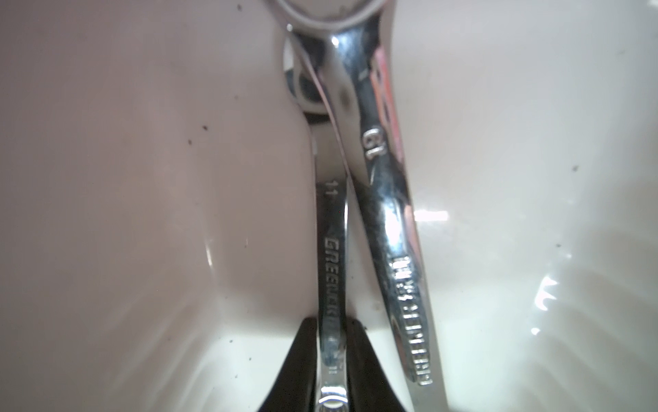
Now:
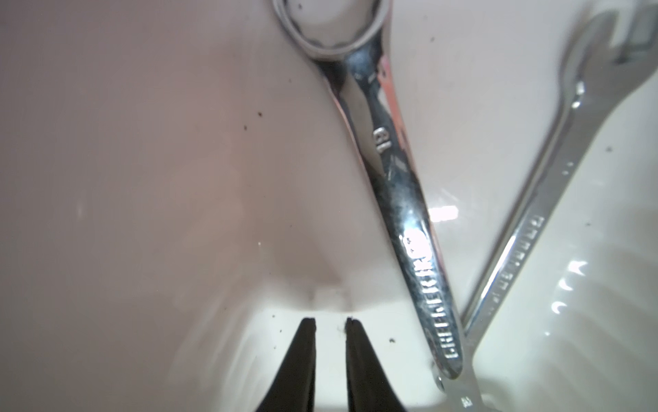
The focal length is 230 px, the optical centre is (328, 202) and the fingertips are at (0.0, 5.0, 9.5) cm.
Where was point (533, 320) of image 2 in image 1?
[509, 342]
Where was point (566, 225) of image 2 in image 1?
[538, 245]
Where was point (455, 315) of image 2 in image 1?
[433, 341]
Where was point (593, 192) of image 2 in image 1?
[563, 211]
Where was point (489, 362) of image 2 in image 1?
[463, 394]
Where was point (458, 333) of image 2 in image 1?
[434, 361]
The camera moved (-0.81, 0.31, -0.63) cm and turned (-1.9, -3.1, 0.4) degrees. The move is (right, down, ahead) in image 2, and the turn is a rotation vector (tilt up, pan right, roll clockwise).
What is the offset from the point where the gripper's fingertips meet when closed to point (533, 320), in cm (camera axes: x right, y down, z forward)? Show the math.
Same point in image 1: (509, 342)
Lens distortion: small
Without the rotation = (509, 342) rotated by (1.9, 3.1, -0.4) degrees = (527, 336)
Disparity in y = 336 − 320 = 16 px
Pixels from centre = 336 − 202 = 134 px
Depth = (focal length × move down − pixels from centre × move ahead) / disparity = (230 × 0.31 − 134 × (-0.63)) / 16 = (71.3 − (-84.42)) / 16 = 155.72 / 16 = 9.7 cm
Right of the camera ≈ 8.7 cm
Down from the camera ≈ 4.7 cm
From the fingertips = (right, down, depth) − fingertips = (8.7, 4.7, 9.7) − (0.0, 5.0, 9.5) = (8.7, -0.3, 0.2) cm
Between the fingers? no
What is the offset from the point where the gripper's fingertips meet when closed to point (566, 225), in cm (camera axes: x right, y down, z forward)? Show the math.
Same point in image 1: (538, 245)
Lens distortion: small, but non-square pixels can throw off triangulation
Estimated depth ≈ 8.4 cm
Right of the camera = (x − centre x) × depth / focal length = (566 − 328) × 8.4 / 230 = 8.7 cm
Down from the camera = (y − centre y) × depth / focal length = (225 − 202) × 8.4 / 230 = 0.8 cm
From the fingertips = (right, down, depth) − fingertips = (8.7, 0.8, 8.4) − (0.0, 5.0, 9.5) = (8.7, -4.2, -1.1) cm
Between the fingers? no
